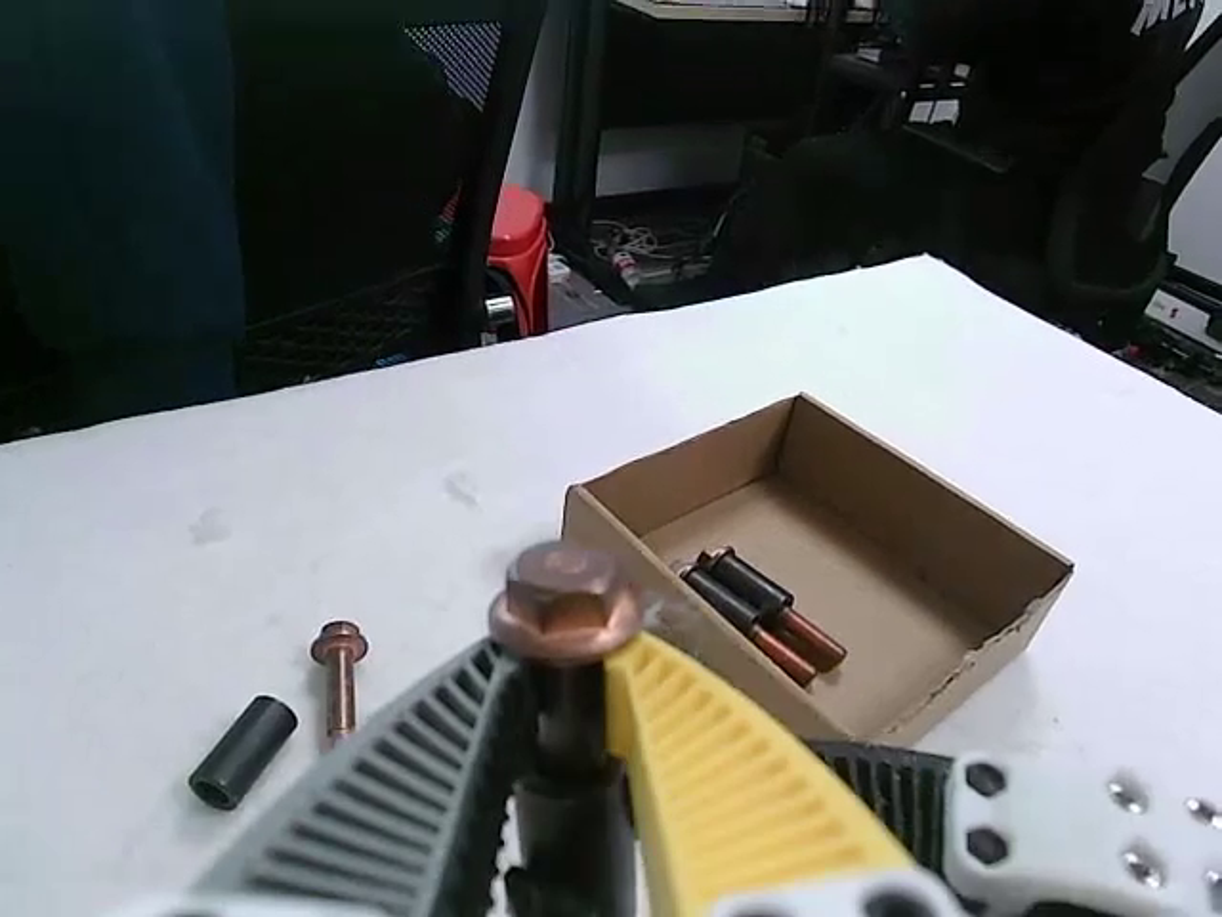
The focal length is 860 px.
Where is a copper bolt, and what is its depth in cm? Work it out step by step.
Position in the image: (566, 610)
Edges: (504, 592), (639, 619)
Size in the image = √((639 - 504)² + (619 - 592)²) = 138 px
True size ≈ 1.9 cm
Distance = focal length × true size / size in the image = 860 × 1.9 / 138 = 11.8 cm
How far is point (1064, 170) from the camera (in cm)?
163.2
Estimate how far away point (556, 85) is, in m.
2.340
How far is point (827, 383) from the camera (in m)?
0.678
